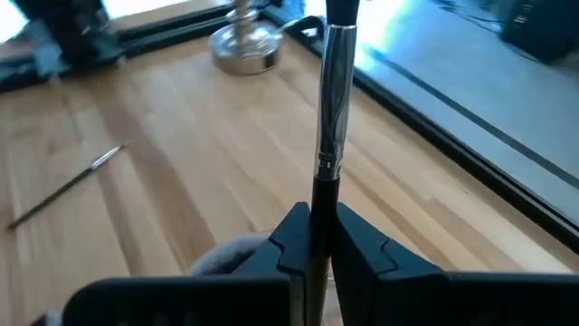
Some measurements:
If the thin dark handle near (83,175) were picked up and set down at the silver ferrule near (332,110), it would have traveled across the image to the right.
For the thin dark handle versus the silver ferrule in the camera frame, the vertical direction is down.
toward the thin dark handle, the camera-relative depth direction for the silver ferrule: farther
